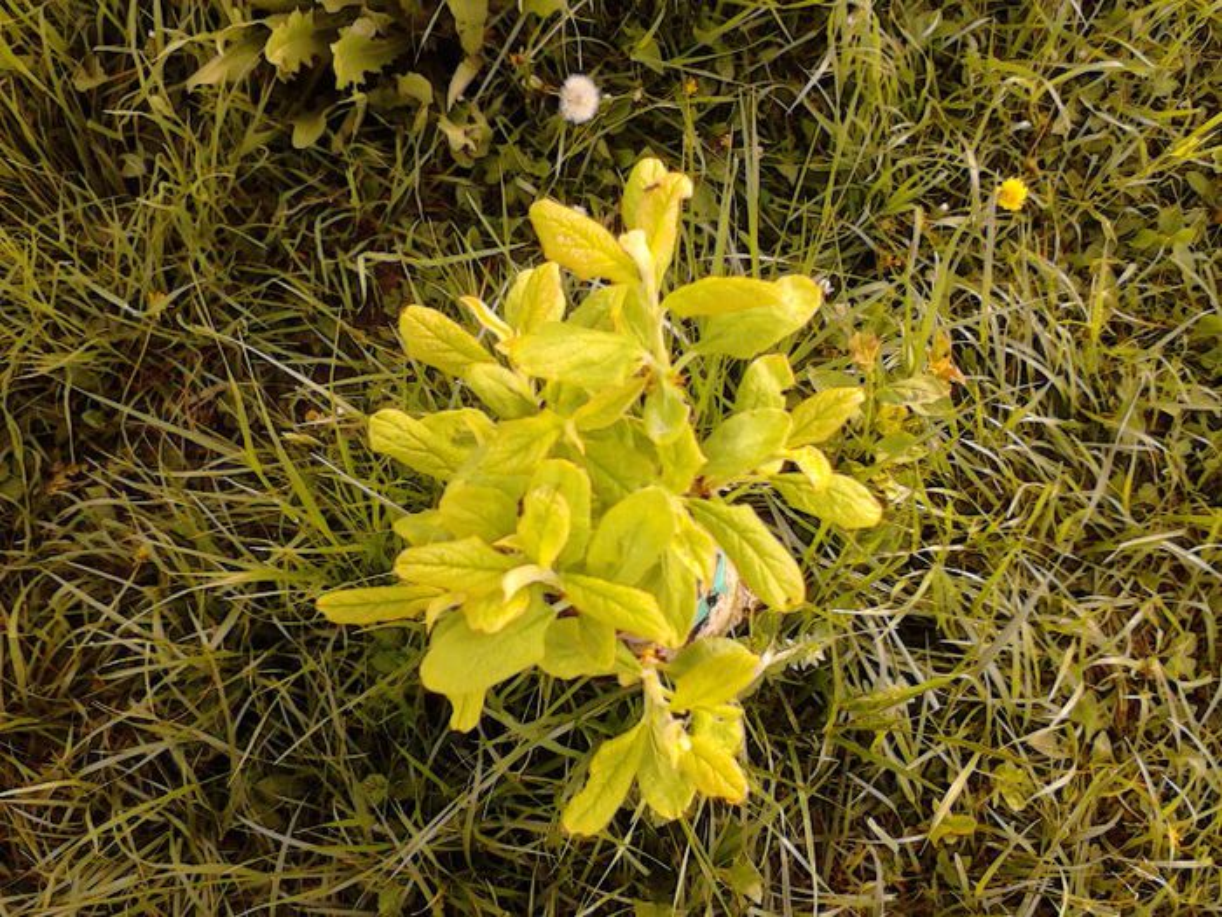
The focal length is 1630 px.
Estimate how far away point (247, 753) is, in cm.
129.6
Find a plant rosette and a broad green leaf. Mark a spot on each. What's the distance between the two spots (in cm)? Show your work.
Plant rosette: pixel (611, 495), depth ~ 100.6 cm
Broad green leaf: pixel (576, 355), depth ~ 90.7 cm
Offset across the image ~ 8.2 cm
Depth offset = 100.6 - 90.7 = 9.9 cm
Straight-line distance = sqrt(offset across the image**2 + depth offset**2) = sqrt(8.2**2 + 9.9**2) = 12.9 cm
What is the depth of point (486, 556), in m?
0.922
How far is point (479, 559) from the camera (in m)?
0.921
